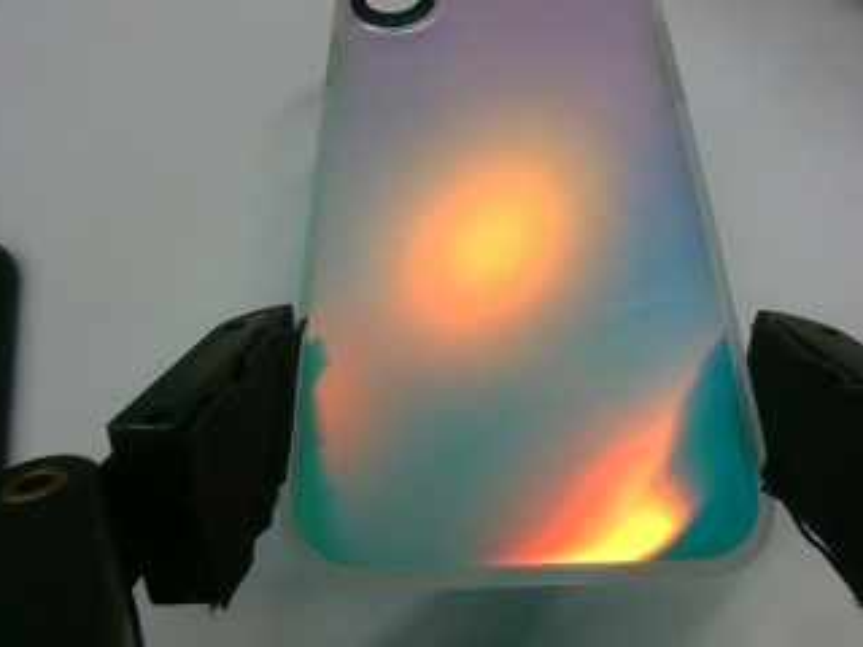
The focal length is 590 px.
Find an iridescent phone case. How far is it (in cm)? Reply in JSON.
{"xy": [524, 451], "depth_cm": 9.3}
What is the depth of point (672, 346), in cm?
9.8
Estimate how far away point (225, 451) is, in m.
0.072
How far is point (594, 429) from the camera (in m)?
0.094
